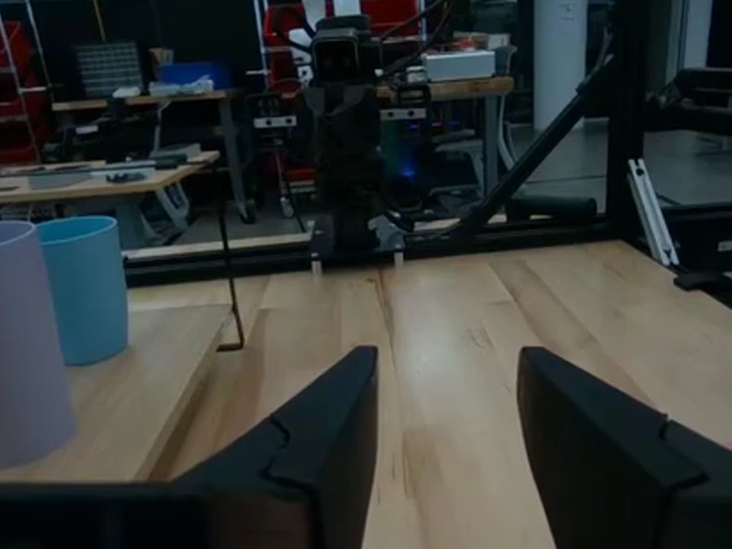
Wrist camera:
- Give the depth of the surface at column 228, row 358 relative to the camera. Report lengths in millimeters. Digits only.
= 514
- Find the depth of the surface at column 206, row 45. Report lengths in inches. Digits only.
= 183.4
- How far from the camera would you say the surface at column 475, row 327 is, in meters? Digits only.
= 0.531
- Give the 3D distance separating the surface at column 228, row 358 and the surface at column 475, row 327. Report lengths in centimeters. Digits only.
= 22.4
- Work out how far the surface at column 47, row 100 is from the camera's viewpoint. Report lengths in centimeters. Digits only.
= 407.3
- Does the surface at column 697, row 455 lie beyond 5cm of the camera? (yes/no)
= Yes
